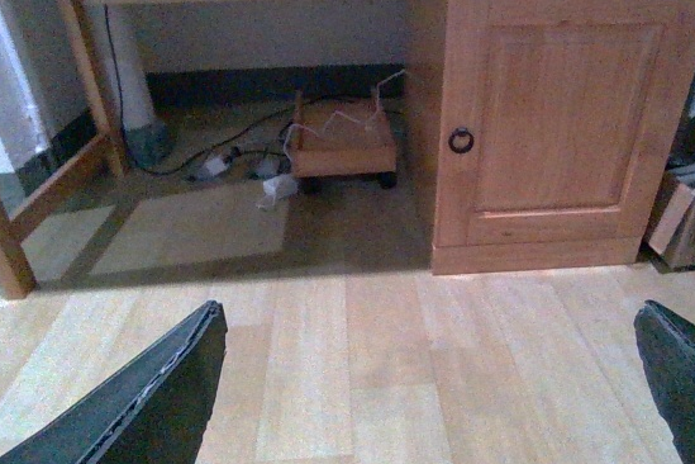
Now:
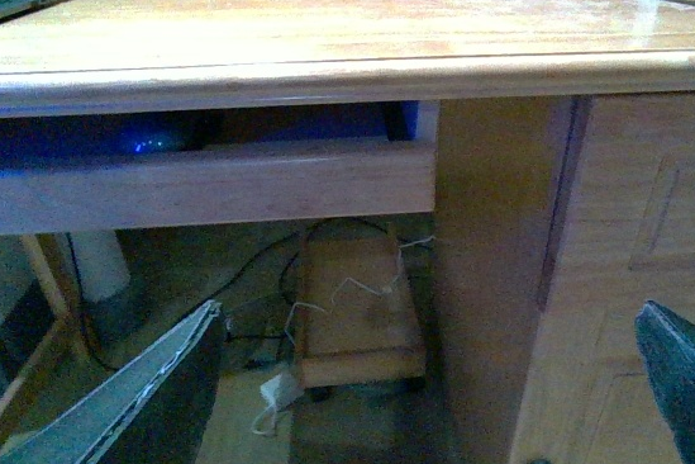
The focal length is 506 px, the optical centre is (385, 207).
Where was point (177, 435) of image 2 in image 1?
on the gripper
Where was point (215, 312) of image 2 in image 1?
on the gripper
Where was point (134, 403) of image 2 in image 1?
on the gripper
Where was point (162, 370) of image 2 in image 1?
on the gripper
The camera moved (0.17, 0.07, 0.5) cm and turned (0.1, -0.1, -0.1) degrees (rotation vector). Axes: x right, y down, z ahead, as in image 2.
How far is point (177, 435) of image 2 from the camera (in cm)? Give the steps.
Same point in image 1: it moves with the camera, so can't triangulate
Estimated depth ≈ 8.2 cm
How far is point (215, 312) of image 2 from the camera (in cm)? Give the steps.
Same point in image 1: it moves with the camera, so can't triangulate
Estimated depth ≈ 9.7 cm
